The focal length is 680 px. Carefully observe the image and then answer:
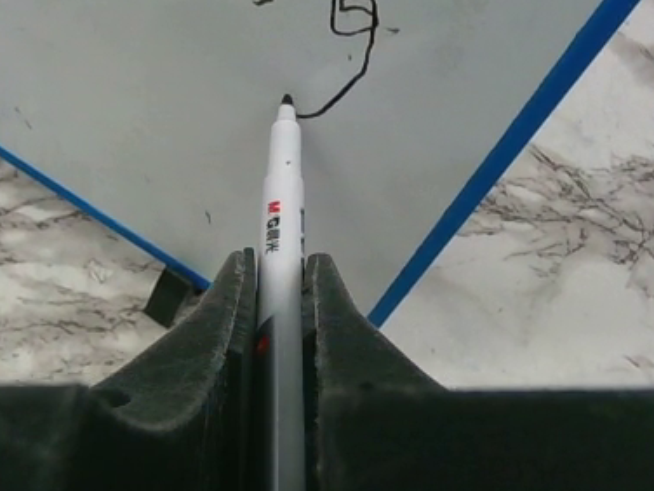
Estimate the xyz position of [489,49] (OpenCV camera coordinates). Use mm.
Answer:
(36, -43, 148)

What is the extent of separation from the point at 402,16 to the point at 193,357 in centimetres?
9.8

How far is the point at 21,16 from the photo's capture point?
217mm

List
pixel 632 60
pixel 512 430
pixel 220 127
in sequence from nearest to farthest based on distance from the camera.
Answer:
pixel 512 430, pixel 220 127, pixel 632 60

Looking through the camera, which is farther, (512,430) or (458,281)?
(458,281)

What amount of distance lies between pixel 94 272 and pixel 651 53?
0.319 meters

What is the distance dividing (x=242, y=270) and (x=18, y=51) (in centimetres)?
15.2

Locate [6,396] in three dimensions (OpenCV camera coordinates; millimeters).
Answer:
(-17, 8, 35)

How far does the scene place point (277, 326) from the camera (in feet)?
0.409

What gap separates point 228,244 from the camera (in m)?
0.254

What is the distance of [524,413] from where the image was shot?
3.5 centimetres

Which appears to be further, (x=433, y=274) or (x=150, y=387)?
(x=433, y=274)

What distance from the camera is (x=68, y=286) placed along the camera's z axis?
11.20 inches

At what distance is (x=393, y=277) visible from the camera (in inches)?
8.63

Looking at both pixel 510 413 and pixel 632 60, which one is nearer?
pixel 510 413

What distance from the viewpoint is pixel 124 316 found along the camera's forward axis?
0.285 meters

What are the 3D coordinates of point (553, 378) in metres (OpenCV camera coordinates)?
(0.099, 0.058, 0.306)

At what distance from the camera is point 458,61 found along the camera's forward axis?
0.508 feet

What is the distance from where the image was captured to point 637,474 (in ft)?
0.107

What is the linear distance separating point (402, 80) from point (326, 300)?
7.3cm

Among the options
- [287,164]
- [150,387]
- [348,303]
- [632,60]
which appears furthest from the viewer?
[632,60]

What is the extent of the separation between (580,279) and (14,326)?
0.821 feet

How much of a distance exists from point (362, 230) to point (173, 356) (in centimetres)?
12.4
